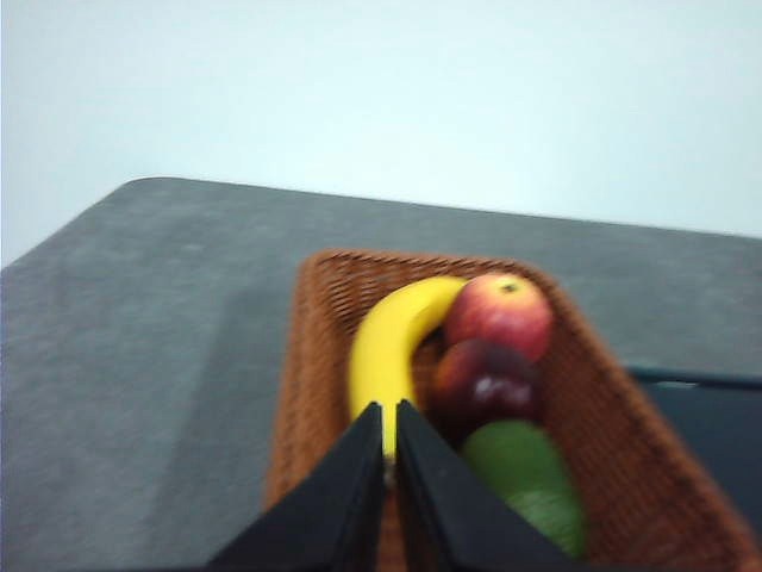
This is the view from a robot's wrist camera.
### Taking leftward in the camera view as positive, is the sideways position of the red apple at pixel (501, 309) minus that of the gripper negative or positive?
A. negative
B. positive
A

### If someone wants the gripper to back off from the red apple, which way, left or right, should they move it in the camera's view?
A. right
B. left
B

